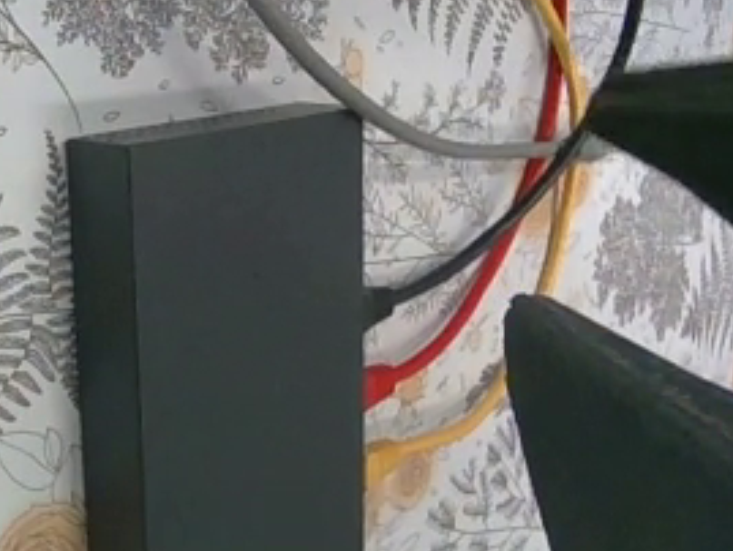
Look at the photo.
The distance from the camera to the spot at (x=290, y=200) exceeds that to the spot at (x=570, y=478) by 18.1 cm.
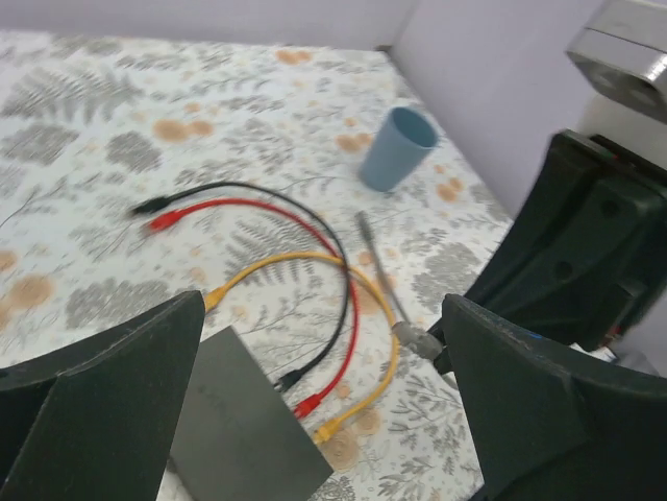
The distance from the camera to the spot at (x=357, y=53) exceeds that to the spot at (x=293, y=114) by 18.3 cm.
